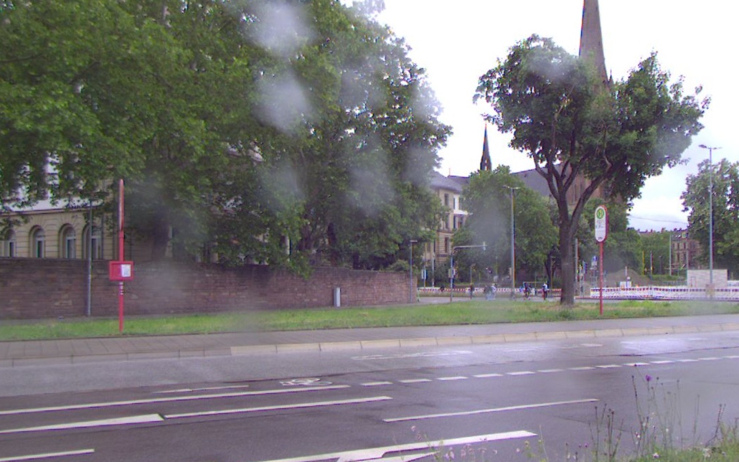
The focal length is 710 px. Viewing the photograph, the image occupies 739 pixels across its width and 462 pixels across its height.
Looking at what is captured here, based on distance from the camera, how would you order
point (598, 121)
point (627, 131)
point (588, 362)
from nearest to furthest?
point (588, 362), point (627, 131), point (598, 121)

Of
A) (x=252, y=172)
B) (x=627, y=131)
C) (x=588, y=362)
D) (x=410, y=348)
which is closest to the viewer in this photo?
(x=588, y=362)

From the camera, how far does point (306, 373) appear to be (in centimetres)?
1166

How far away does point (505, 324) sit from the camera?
18795mm

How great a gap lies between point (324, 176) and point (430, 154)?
6.97 metres

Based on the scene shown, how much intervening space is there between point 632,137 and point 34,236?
39.9m

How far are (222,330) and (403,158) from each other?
2780cm

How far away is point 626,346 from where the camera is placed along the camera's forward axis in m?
15.8

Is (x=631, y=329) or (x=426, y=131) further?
(x=426, y=131)

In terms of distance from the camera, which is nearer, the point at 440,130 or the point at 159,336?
the point at 159,336

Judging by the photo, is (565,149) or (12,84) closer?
(12,84)

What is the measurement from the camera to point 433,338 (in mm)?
16931

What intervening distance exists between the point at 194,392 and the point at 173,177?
1894 cm

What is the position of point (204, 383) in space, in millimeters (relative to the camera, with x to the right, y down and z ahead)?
(-2501, 2231, 10710)

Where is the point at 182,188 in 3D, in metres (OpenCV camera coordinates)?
(-7.36, -1.61, 28.24)

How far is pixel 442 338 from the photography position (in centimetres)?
1708

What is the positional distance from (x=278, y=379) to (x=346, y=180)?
27.9 metres

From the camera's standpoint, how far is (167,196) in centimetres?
3055

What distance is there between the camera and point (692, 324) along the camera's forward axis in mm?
20718

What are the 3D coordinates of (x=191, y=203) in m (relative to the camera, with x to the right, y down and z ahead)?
(-8.13, -1.19, 32.68)

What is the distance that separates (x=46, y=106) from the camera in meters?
22.0

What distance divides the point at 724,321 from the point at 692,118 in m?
9.32

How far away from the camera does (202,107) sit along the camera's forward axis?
3247 centimetres
